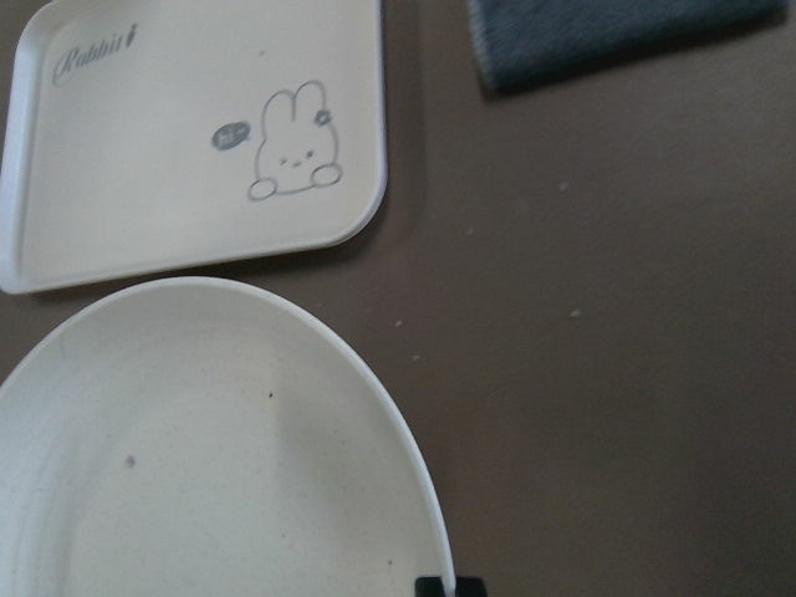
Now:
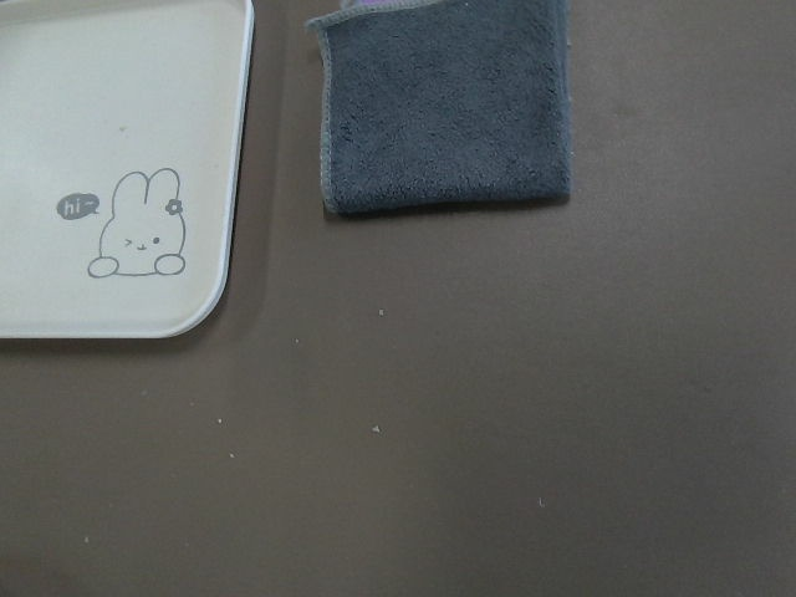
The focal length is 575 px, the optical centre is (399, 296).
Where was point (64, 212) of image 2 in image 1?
[219, 144]
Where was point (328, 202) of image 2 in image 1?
[486, 75]
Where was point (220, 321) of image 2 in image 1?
[385, 224]
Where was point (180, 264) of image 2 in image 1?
[337, 172]
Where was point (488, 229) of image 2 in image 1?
[682, 70]
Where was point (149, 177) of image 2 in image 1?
[294, 93]
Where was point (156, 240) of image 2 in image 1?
[309, 154]
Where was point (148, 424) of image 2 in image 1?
hidden
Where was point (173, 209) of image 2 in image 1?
[322, 120]
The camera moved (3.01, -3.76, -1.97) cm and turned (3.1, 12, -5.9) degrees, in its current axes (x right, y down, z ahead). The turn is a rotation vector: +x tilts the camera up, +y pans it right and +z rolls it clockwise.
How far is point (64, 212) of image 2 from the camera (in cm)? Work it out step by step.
Match in image 1: (219, 144)
Lens distortion: small
Without the rotation = (219, 144) rotated by (-3.1, -12, 5.9) degrees = (96, 139)
Shift in y = 139 − 212 = -73 px
Pixels from centre = 139 − 296 = -157 px
Depth = (focal length × move down − pixels from centre × move ahead) / shift = (575 × (-3.76) − (-157) × (-1.97)) / (-73) = (-2162 − 309.29) / (-73) = -2471.29 / (-73) = 33.9 cm
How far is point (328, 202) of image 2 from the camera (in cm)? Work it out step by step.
Match in image 1: (486, 75)
Lens distortion: small
Without the rotation = (486, 75) rotated by (-3.1, -12, 5.9) degrees = (385, 116)
Shift in y = 116 − 202 = -86 px
Pixels from centre = 116 − 296 = -180 px
Depth = (focal length × move down − pixels from centre × move ahead) / shift = (575 × (-3.76) − (-180) × (-1.97)) / (-86) = (-2162 − 354.6) / (-86) = -2516.6 / (-86) = 29.3 cm
